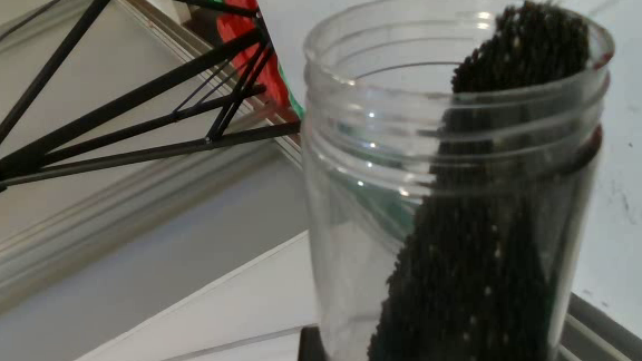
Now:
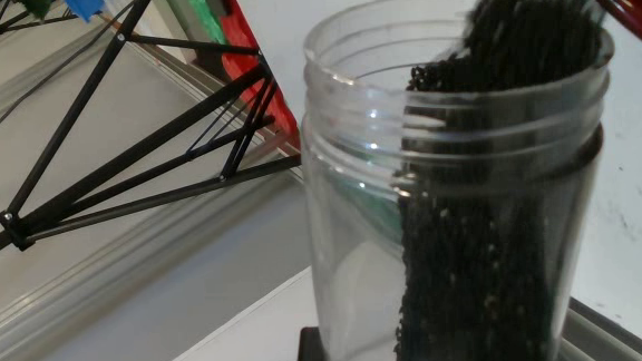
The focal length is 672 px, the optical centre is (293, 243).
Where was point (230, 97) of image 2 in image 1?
[220, 61]
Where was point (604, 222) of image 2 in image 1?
[604, 203]
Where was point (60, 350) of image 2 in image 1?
[25, 303]
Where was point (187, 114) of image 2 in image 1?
[177, 71]
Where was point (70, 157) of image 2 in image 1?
[50, 111]
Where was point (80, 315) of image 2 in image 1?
[49, 270]
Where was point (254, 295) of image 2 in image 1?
[230, 264]
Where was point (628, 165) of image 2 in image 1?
[638, 143]
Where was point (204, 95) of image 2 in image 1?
[193, 57]
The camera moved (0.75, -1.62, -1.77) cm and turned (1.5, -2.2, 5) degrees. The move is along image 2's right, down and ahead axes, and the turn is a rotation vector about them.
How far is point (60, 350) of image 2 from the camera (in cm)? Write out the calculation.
Same point in image 1: (25, 303)
Lens distortion: small
With the camera's turn undone = (25, 303) rotated by (-1.5, 2.2, -5) degrees = (61, 342)
Shift in y = 342 - 350 = -8 px, too small to triangulate
Depth by eye ~ 116.4 cm
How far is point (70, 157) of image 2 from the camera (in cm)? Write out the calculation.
Same point in image 1: (50, 111)
Lens distortion: small
With the camera's turn undone = (50, 111) rotated by (-1.5, 2.2, -5) degrees = (70, 151)
Shift in y = 151 - 157 = -6 px, too small to triangulate
Depth by eye ~ 198.1 cm
